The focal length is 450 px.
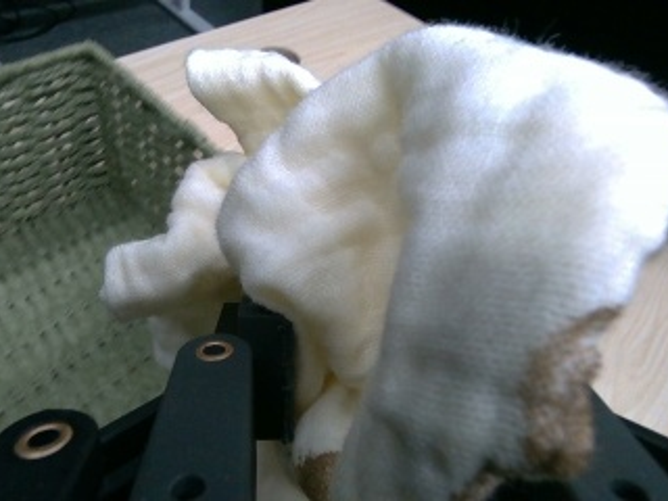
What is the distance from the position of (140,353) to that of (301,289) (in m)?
0.23

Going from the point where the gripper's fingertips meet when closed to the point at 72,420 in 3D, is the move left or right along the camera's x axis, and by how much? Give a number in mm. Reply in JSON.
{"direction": "left", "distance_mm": 40}

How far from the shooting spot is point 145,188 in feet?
0.98

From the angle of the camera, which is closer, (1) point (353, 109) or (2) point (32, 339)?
(1) point (353, 109)

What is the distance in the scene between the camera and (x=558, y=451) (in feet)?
0.17

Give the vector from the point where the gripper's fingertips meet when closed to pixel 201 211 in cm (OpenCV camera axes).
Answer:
(-3.7, -1.8, 0.6)

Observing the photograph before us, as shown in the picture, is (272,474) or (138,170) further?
(138,170)

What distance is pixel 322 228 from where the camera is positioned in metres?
0.08

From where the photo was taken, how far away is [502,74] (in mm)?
65

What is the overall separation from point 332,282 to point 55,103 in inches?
10.54

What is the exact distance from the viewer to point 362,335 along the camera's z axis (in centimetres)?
8.2

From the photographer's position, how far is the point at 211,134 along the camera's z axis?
0.41m

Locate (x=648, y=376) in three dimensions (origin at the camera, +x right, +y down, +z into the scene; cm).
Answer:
(23.5, 9.5, 35.5)

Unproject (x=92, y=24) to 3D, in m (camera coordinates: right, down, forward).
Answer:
(-0.880, -0.827, 1.586)

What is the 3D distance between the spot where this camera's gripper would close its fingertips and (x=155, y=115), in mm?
183

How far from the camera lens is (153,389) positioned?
259mm

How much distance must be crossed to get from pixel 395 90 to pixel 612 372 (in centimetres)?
35.6

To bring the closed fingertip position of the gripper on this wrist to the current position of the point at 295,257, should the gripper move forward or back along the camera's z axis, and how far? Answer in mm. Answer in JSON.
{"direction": "back", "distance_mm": 30}

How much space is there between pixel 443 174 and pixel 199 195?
0.259 ft

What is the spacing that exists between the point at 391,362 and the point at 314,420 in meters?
0.03

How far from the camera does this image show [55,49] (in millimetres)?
1455

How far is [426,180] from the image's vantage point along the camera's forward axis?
0.217ft

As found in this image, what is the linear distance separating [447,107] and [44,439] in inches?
2.95

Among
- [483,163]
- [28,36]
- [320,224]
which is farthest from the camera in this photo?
[28,36]

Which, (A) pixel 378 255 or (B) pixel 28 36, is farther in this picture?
(B) pixel 28 36

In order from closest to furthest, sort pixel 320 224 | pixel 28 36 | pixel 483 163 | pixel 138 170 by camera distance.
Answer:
pixel 483 163 < pixel 320 224 < pixel 138 170 < pixel 28 36

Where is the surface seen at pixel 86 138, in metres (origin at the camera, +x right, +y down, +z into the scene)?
(-0.168, -0.076, 0.295)
